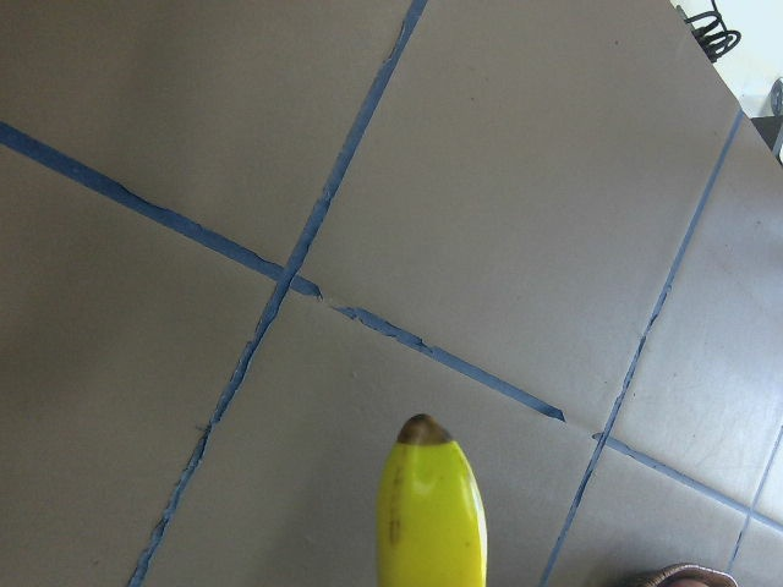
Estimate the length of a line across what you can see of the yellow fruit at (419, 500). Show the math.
Actual span ≈ 3.4 cm
Opposite edges: (378, 500), (481, 500)
Span in pixels = 481 - 378 = 103 px
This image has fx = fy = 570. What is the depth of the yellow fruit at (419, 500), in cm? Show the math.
Distance from the camera = focal length · actual span / span in pixels = 570 · 3.4 / 103 = 18.8 cm
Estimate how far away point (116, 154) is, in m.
0.310
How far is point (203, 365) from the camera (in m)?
0.354
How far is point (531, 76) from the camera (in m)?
0.461
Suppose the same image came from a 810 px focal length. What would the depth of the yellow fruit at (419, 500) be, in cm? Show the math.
Distance from the camera = focal length · actual span / span in pixels = 810 · 3.4 / 103 = 26.7 cm
